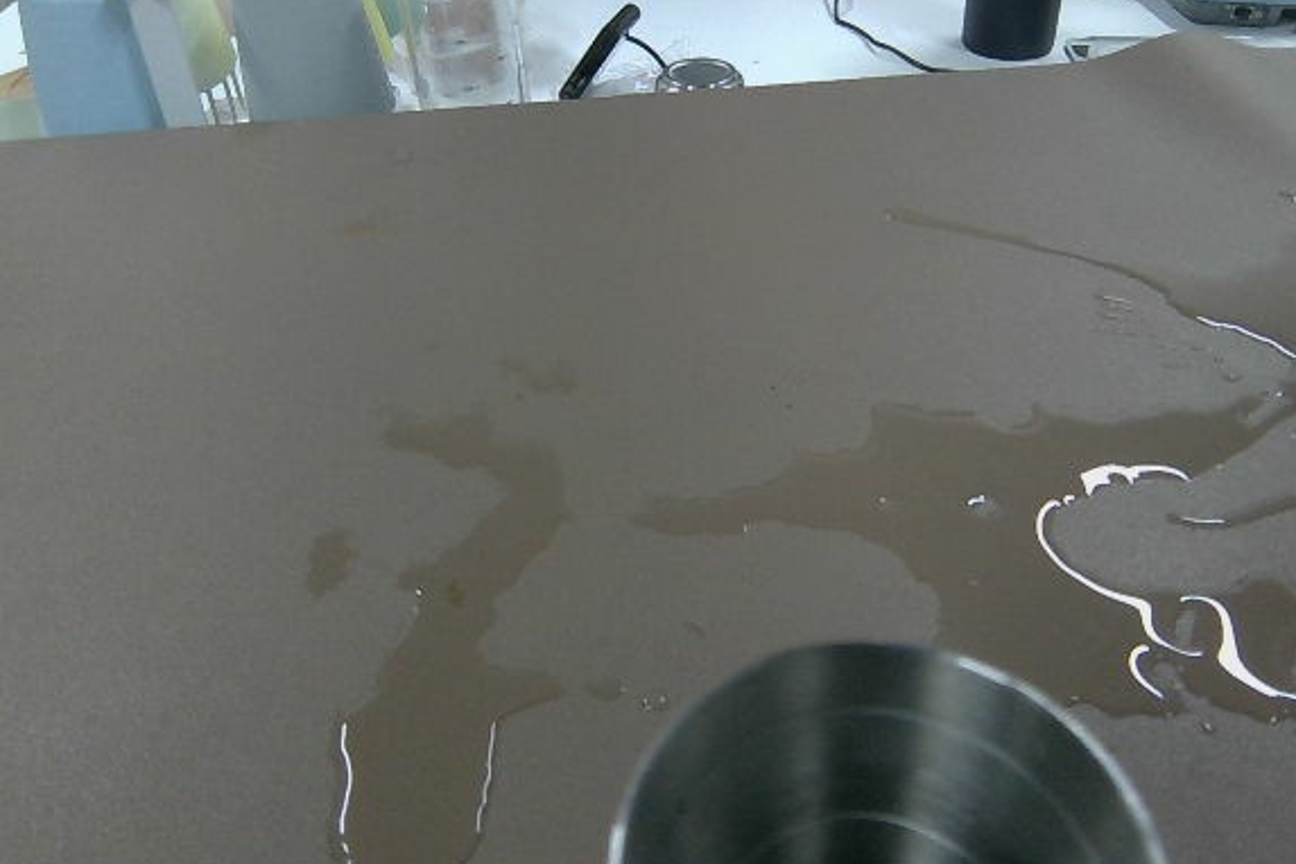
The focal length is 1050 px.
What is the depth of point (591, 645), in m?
0.251
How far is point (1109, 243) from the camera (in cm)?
38.9
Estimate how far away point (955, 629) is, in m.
0.251
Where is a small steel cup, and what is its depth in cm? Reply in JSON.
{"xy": [849, 767], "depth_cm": 11.8}
